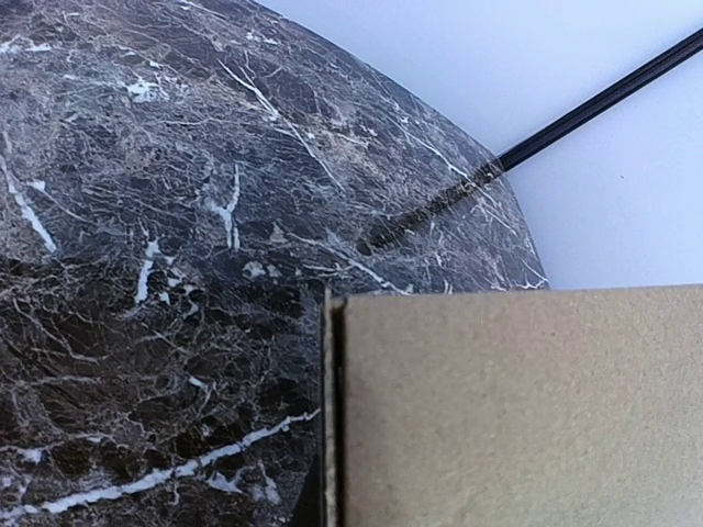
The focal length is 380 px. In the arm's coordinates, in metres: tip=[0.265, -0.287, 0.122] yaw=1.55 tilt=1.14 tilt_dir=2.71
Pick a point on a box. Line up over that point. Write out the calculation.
Box: pixel (531, 408)
Where the gripper would land: (351, 464)
Offset right in the picture: about -0.016 m (measured parallel to the ground, though from here the point appears right of the landing spot)
Offset up in the picture: about 0.004 m
Picture right, in the arm's axes = (cos(yaw), sin(yaw)) = (cos(1.55), sin(1.55)) = (0.021, 1.000)
Picture up, in the arm's axes = (-sin(yaw), cos(yaw)) = (-1.000, 0.021)
Move = offset right * picture right + offset up * picture up = -0.016 * (0.021, 1.000) + 0.004 * (-1.000, 0.021) = (-0.004, -0.016) m
New position = tip + move = (0.265, -0.287) + (-0.004, -0.016) = (0.261, -0.303) m
Length of the move = sqrt((-0.004)^2 + (-0.016)^2) = 0.016 m
Lined up before the move (within 0.02 m)? 0.016 < 0.02, so yes
